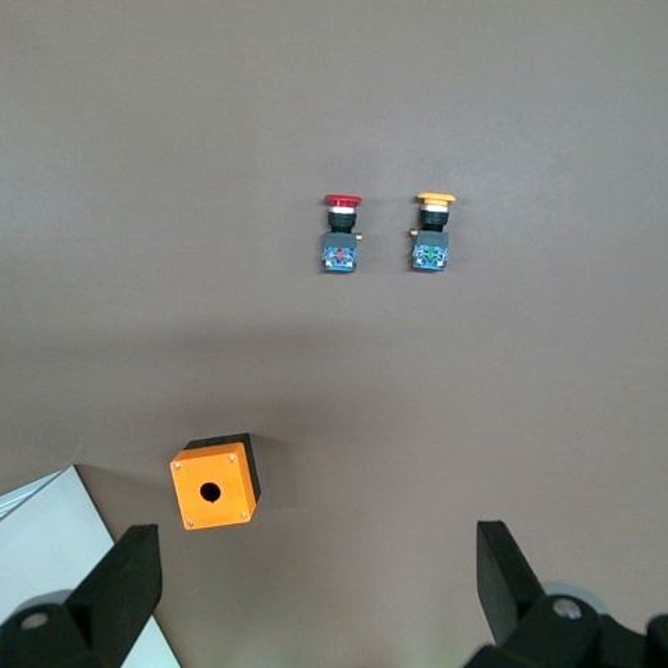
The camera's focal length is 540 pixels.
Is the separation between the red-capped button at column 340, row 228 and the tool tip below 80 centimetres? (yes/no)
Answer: Yes
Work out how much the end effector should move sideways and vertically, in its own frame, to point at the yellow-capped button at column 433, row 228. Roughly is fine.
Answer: 9 centimetres right; 12 centimetres up
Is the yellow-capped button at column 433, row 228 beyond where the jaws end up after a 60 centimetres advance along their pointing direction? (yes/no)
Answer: No
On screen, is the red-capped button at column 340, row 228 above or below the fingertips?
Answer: Above
